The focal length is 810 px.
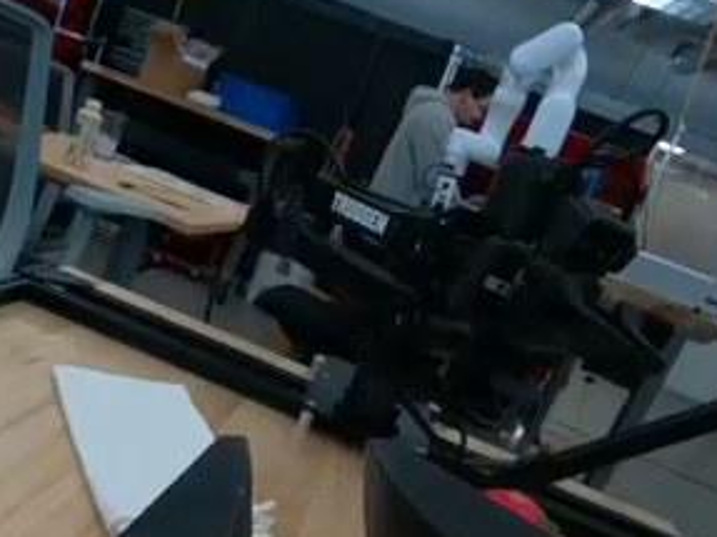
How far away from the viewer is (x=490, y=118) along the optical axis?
2.51 m

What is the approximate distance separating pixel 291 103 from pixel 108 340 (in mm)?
3802

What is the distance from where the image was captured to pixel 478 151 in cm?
253.7

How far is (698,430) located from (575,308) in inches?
8.86

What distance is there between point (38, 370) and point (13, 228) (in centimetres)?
109.7

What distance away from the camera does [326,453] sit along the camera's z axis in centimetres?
71.0

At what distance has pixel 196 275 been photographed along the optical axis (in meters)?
3.87

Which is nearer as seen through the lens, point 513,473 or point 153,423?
point 153,423

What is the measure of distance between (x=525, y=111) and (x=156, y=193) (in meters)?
1.11

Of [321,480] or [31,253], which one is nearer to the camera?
[321,480]

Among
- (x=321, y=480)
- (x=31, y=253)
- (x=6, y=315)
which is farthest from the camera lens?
(x=31, y=253)

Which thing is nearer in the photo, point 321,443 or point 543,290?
point 543,290

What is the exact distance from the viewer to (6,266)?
160.6 cm

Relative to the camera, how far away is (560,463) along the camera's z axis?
760 millimetres

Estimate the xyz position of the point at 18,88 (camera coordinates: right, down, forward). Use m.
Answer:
(-0.684, -0.364, 1.579)

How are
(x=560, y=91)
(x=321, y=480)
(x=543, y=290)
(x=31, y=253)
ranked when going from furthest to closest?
(x=560, y=91) → (x=31, y=253) → (x=321, y=480) → (x=543, y=290)

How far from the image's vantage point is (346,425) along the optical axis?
77.4 cm

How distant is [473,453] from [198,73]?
3.75 metres

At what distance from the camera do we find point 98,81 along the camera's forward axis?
4317 millimetres

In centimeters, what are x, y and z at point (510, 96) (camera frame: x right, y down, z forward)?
(42.6, -49.2, 248.2)

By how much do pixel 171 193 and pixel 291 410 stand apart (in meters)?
1.63

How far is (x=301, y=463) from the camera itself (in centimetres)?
66.7

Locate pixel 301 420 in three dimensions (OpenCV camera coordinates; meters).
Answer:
(-0.056, 0.144, 0.757)
